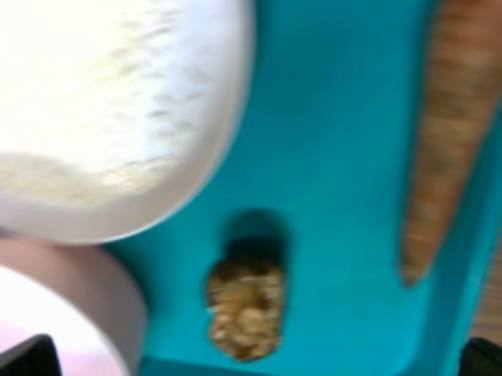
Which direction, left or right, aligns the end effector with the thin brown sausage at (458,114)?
right

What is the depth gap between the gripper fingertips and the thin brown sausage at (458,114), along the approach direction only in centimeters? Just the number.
5.7

